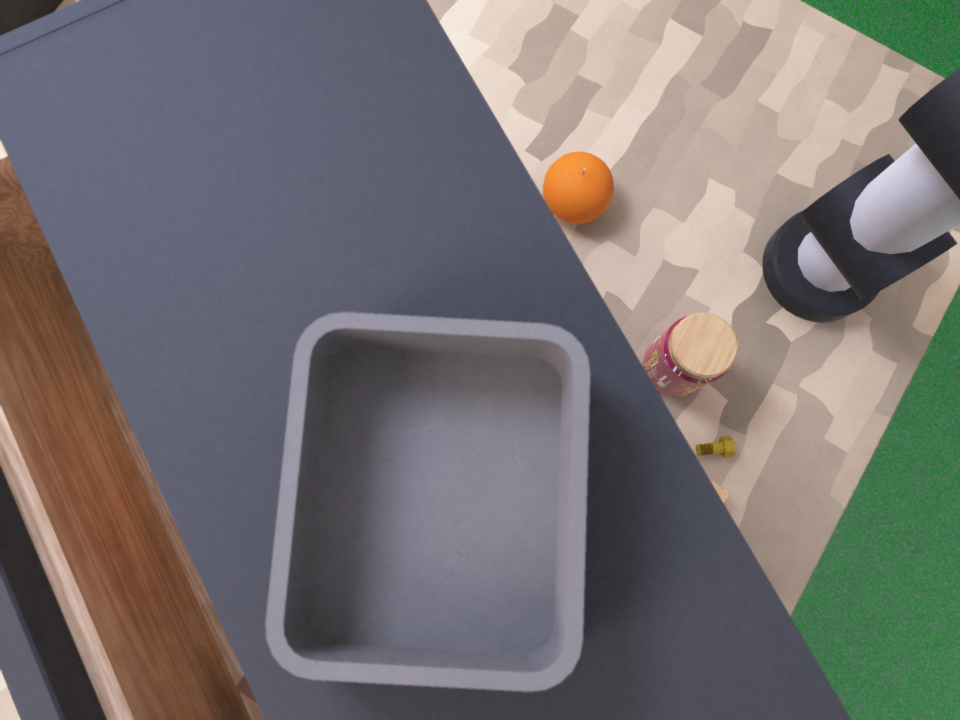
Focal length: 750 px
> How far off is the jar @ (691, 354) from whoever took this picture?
About 0.689 meters.
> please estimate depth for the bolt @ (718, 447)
About 0.769 meters.
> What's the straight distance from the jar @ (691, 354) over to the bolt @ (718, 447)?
About 0.134 meters.
